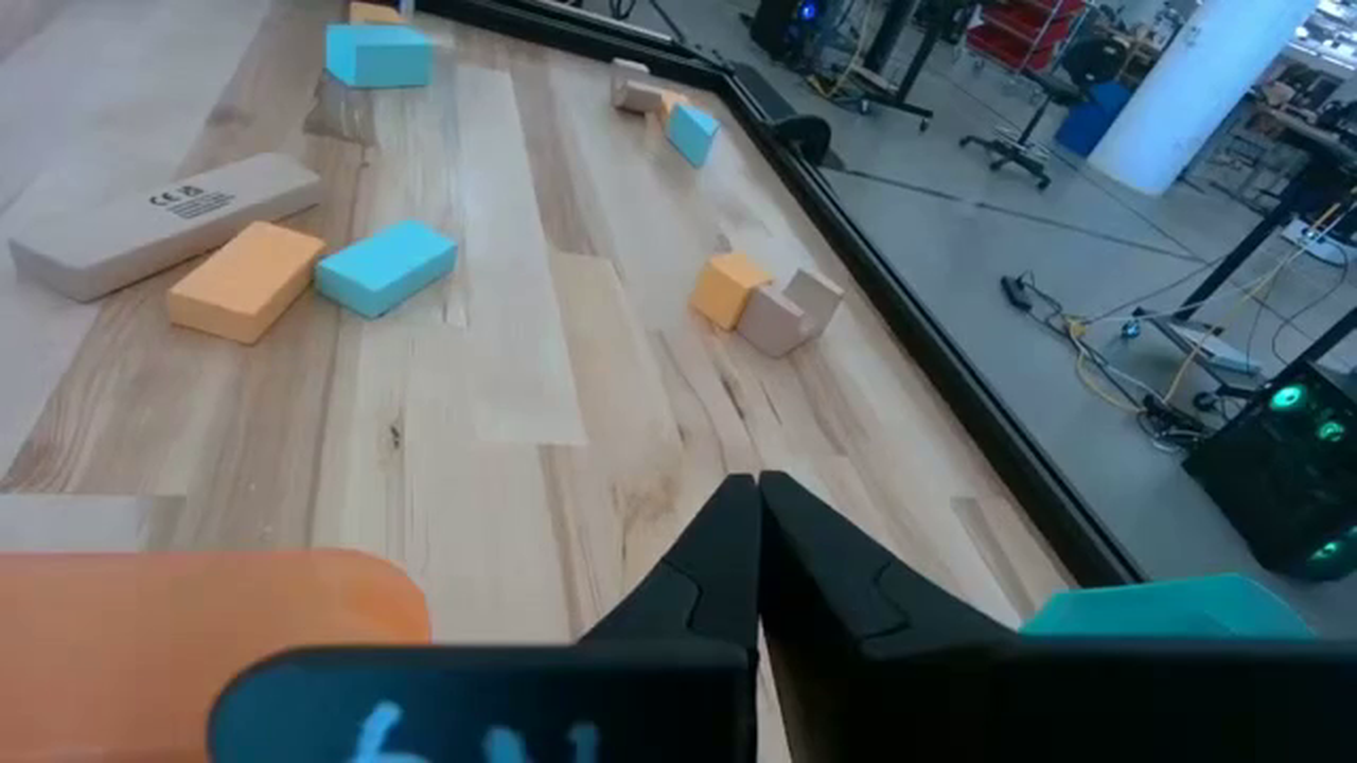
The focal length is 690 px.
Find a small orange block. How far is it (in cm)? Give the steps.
Location: (732, 274)
Edges: (704, 313), (750, 258)
Span in the image = sqrt((750 - 704)^2 + (313 - 258)^2) = 72 px
Actual span ≈ 4.1 cm
Distance from the camera = focal length * actual span / span in the image = 690 * 4.1 / 72 = 39.3 cm
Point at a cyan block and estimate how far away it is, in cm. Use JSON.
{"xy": [369, 276], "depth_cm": 29.1}
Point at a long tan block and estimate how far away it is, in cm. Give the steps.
Location: (87, 251)
Edges: (27, 273), (316, 176)
Span in the image = sqrt((316 - 27)^2 + (273 - 176)^2) = 305 px
Actual span ≈ 12.1 cm
Distance from the camera = focal length * actual span / span in the image = 690 * 12.1 / 305 = 27.4 cm
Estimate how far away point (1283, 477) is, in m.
2.040
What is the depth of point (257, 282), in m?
0.266
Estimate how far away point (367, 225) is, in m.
0.345
